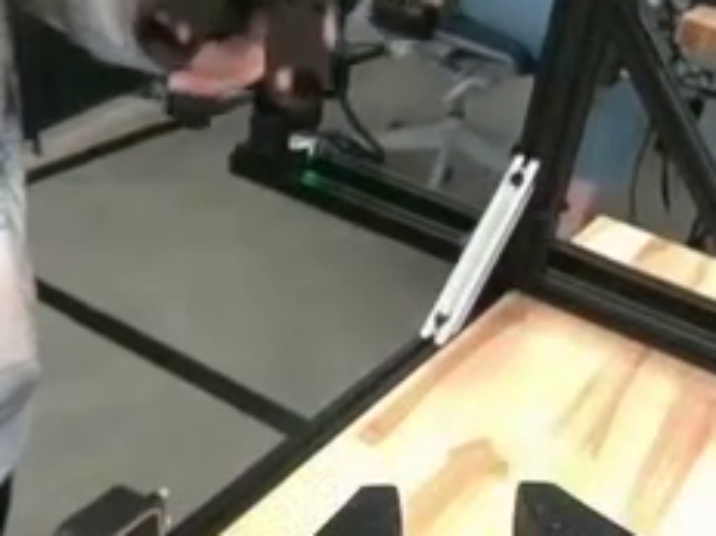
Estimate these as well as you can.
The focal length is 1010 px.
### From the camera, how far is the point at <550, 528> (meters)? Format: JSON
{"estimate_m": 0.093}

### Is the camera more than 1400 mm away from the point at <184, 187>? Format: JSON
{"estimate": true}

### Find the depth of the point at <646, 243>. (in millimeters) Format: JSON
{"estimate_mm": 891}

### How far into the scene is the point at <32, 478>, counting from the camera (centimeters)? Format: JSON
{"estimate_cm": 172.9}

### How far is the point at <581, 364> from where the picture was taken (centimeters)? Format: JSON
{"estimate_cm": 71.0}

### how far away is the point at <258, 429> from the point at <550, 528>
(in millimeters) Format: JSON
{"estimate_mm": 1864}

